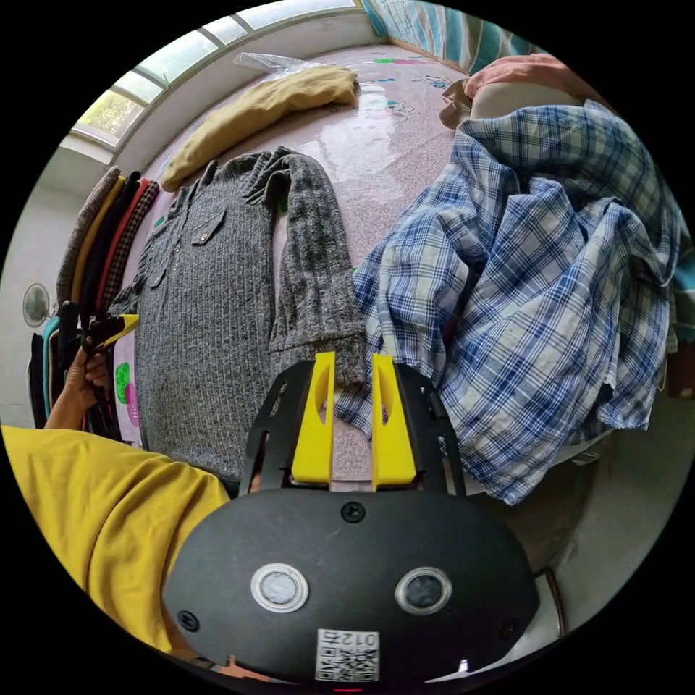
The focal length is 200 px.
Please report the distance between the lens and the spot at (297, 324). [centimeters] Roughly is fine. Roughly 23 cm.
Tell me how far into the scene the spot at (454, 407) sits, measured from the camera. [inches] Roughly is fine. Roughly 6 in.
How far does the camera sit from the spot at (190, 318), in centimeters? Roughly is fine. Roughly 29 cm.
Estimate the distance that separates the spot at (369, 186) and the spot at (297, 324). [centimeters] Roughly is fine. Roughly 22 cm.
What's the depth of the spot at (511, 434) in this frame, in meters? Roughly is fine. Roughly 0.11 m.
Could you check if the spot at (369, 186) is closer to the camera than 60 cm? Yes.
